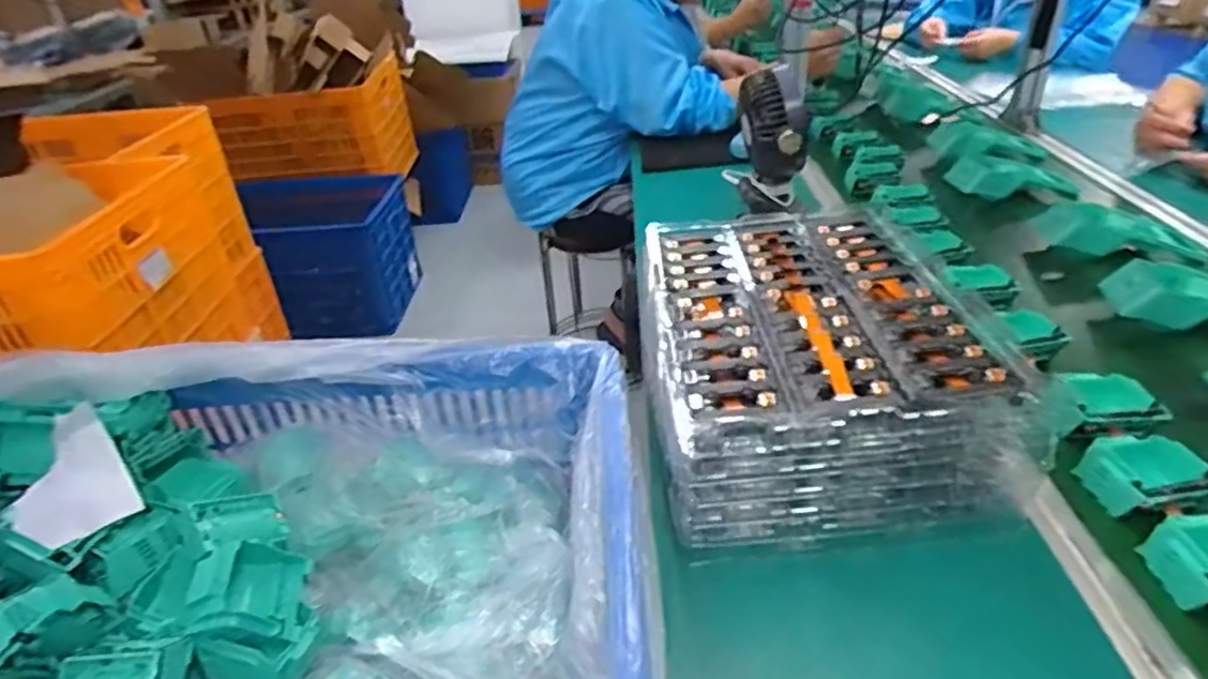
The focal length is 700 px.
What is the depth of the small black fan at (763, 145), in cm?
99.9
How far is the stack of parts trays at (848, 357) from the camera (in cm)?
67.0
